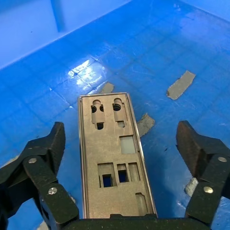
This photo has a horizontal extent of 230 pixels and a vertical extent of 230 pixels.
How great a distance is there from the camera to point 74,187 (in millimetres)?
178

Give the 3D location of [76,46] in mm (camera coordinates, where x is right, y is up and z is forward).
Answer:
(-53, 94, 287)

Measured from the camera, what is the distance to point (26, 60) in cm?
27.0

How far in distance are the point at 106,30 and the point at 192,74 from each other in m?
0.140

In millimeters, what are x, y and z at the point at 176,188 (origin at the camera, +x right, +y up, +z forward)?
(52, -63, 179)

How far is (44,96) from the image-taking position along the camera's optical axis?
0.769 ft

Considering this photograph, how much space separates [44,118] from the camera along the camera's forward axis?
0.714ft

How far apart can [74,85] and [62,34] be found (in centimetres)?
9.9

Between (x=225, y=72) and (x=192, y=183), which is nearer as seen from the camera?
(x=192, y=183)

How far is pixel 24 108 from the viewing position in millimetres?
224

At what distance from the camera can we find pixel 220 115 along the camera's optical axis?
0.223 metres

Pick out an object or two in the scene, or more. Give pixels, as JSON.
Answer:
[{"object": "plate", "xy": [114, 158]}]

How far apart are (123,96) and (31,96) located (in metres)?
0.107

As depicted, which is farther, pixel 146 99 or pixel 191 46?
pixel 191 46

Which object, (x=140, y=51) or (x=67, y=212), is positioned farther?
(x=140, y=51)

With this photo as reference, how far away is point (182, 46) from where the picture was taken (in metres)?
0.287

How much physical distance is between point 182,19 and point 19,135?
287 millimetres

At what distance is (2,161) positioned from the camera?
0.616 ft
